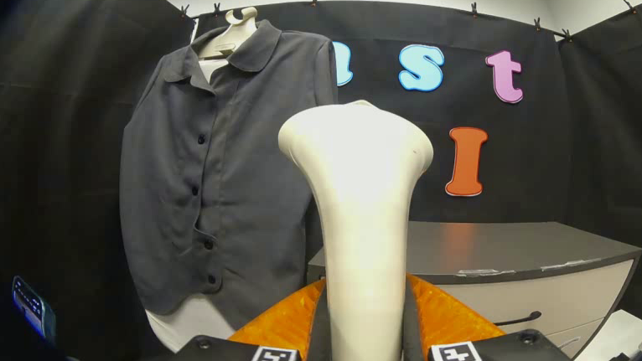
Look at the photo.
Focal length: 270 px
Query: Of the dark-topped cabinet located at (509, 255) and the cream garment steamer located at (359, 204), which sits deeper in the scene?
Result: It's the dark-topped cabinet.
Query: What distance is the dark grey buttoned shirt located at (217, 189) from the camera at?
Result: It's 42.4cm away.
Query: What is the Euclidean distance between the point at (531, 81) and the dark-topped cabinet located at (509, 255)?
Result: It's about 108.1cm.
Query: closest to cam between the point at (227, 170) and the point at (383, 60)?
Result: the point at (227, 170)
Query: Quick sanity check: the point at (310, 15) more than 63cm out from the camera? Reply YES or NO.
Result: YES
Query: Is the point at (531, 81) further away from the camera than the point at (212, 260)? Reply YES or NO.
Result: YES
Query: Tell me the distance from the viewpoint to the point at (382, 295).
Result: The camera is 10.6cm from the point at (382, 295).
Query: Give me the range from the camera to the point at (334, 318).
Result: Around 10.6cm.
